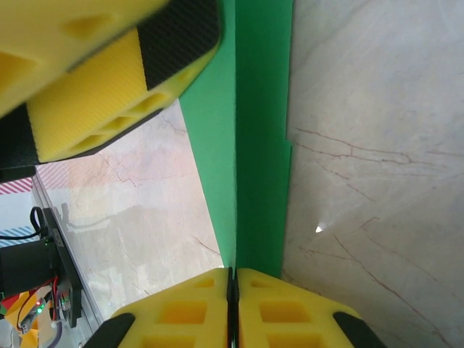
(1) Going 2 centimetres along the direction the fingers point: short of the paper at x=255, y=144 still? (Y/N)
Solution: N
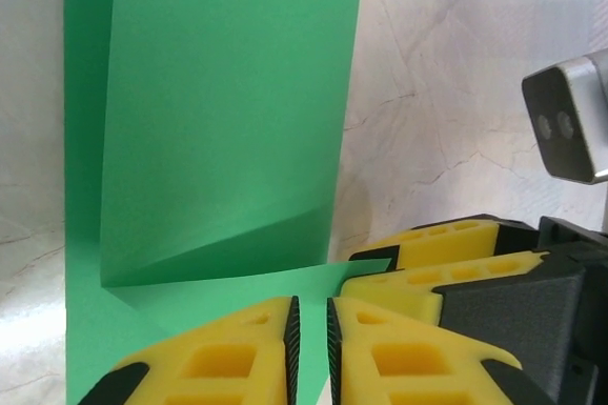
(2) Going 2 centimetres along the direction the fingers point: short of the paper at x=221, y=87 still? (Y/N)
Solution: Y
